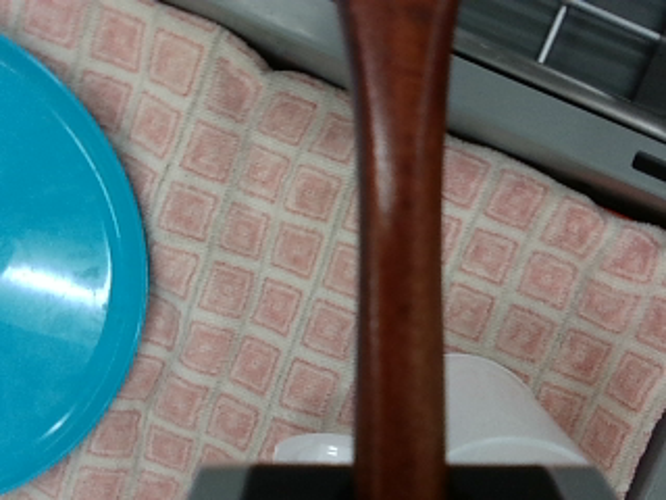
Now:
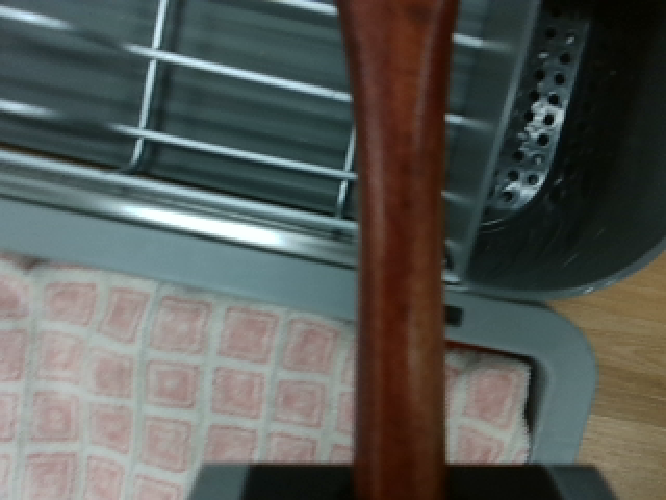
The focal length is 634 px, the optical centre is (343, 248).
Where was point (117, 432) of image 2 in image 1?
[301, 256]
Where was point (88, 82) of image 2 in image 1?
out of view
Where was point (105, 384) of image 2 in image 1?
[305, 203]
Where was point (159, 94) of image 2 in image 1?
out of view
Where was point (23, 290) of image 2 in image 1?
[255, 90]
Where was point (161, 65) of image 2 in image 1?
out of view
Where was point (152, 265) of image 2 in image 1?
hidden
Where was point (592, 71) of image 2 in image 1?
out of view
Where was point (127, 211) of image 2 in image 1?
hidden
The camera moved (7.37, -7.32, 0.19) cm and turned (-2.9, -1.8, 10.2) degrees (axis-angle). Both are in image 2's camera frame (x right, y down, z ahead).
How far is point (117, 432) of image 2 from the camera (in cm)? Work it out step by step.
Match in image 1: (301, 256)
Lens distortion: small
Without the rotation = (301, 256) rotated by (2.9, 1.8, -10.2) degrees = (320, 230)
Disparity in x = 320 - 117 = 203 px
Pixels from centre = 320 - 343 = -23 px
Depth = (focal length * move right - pixels from centre * move ahead) / disparity = (634 * 7.37 - (-23) * 0.19) / 203 = (4672.58 - (-4.37)) / 203 = 4676.95 / 203 = 23.0 cm
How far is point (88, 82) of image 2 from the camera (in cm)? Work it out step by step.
Match in image 1: out of view, so can't triangulate
Estimated depth ~ 27.1 cm
